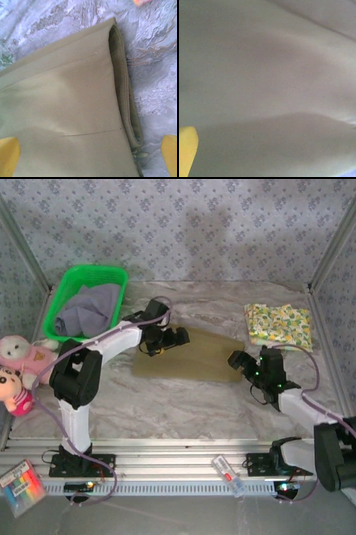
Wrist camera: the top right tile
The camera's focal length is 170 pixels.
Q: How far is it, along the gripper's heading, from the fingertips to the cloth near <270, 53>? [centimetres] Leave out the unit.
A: 7.3
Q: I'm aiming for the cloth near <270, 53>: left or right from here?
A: left
